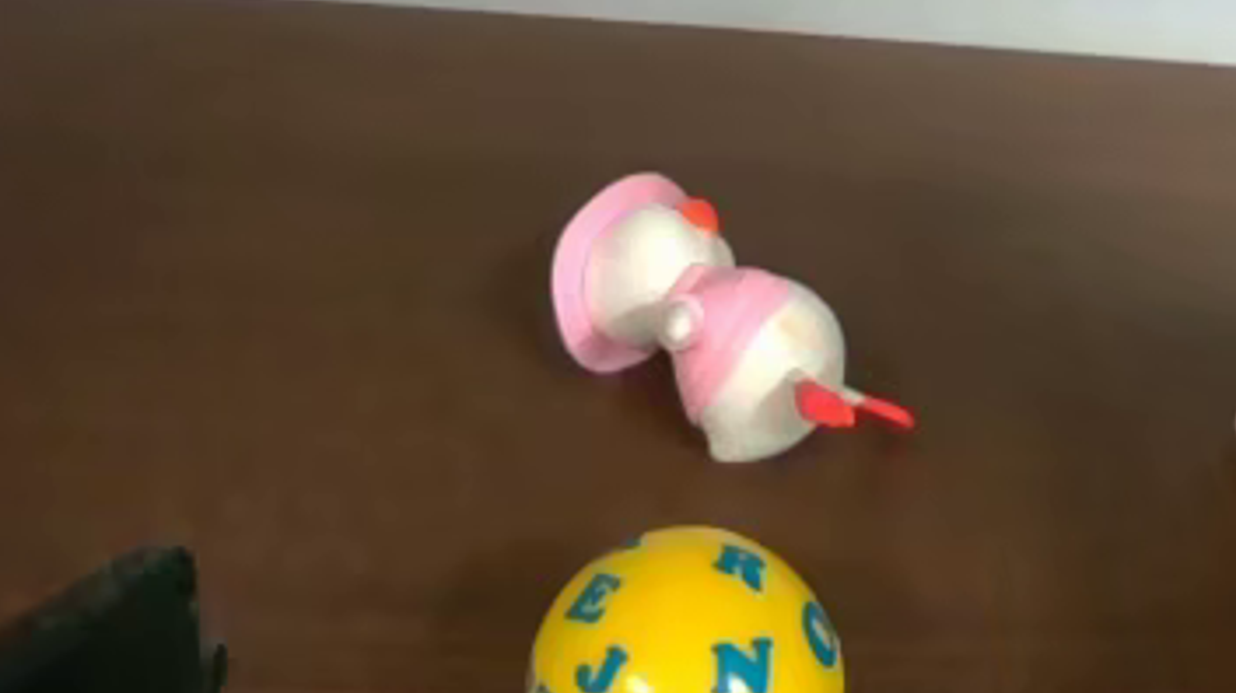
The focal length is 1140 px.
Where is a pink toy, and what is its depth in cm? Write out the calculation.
Location: (656, 288)
Edges: (571, 221), (812, 428)
Apparent span = √((812 − 571)² + (428 − 221)²) = 318 px
True span ≈ 10.1 cm
Distance from the camera = focal length × true span / apparent span = 1140 × 10.1 / 318 = 36.2 cm
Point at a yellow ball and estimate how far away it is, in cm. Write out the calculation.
Location: (684, 673)
Edges: (530, 677), (842, 677)
Apparent span = 842 − 530 = 312 px
True span ≈ 6.5 cm
Distance from the camera = focal length × true span / apparent span = 1140 × 6.5 / 312 = 23.8 cm
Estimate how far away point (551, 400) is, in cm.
36.1
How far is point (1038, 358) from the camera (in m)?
0.40
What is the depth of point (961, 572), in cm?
31.4
